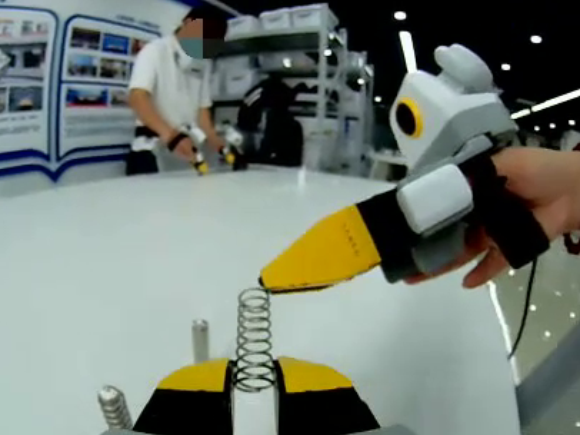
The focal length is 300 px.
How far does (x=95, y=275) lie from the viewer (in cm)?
33.8

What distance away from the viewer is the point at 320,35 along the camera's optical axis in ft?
6.40

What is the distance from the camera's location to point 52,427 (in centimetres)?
12.0

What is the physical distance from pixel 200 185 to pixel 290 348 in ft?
2.80

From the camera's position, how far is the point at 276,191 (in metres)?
1.00

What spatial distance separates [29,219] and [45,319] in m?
0.44

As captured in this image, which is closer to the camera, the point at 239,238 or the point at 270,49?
the point at 239,238

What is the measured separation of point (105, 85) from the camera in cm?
189.0

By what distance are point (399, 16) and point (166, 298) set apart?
4.39m

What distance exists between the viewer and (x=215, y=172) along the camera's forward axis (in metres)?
1.37

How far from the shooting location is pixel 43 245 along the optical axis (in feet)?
1.29

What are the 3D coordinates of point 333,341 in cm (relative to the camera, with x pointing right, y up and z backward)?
(4.6, -12.0, -27.9)

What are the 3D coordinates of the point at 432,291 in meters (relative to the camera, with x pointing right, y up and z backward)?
(0.207, -0.103, -0.393)

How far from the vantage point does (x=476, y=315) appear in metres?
0.33

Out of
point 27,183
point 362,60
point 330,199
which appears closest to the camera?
point 330,199

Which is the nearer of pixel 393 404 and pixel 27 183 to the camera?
pixel 393 404

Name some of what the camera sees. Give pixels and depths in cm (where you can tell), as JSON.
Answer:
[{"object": "spring", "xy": [255, 329]}, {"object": "tabletop", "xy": [39, 281], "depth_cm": 28.9}]

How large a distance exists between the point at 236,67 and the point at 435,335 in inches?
114.35
